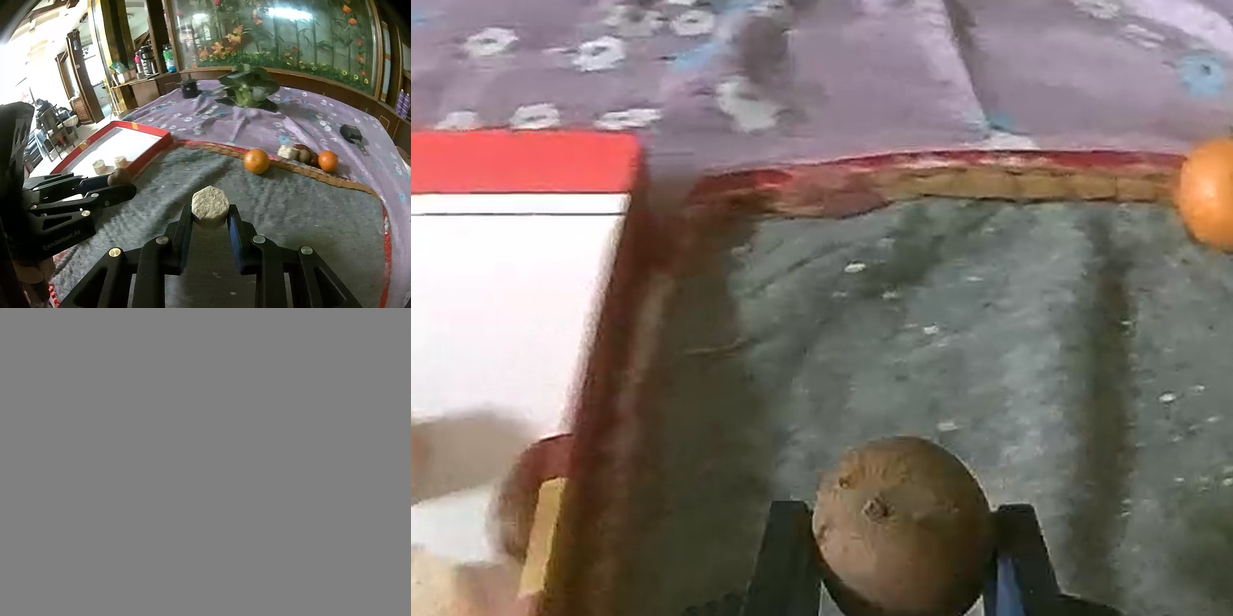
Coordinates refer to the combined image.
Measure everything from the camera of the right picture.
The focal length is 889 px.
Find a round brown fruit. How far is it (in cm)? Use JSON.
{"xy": [903, 555], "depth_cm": 10.2}
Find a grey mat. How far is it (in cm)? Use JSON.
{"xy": [1196, 392], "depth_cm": 21.5}
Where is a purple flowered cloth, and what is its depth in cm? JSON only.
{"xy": [849, 32], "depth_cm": 33.5}
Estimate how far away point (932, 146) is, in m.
0.28
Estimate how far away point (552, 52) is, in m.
0.32
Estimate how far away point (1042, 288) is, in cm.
23.0
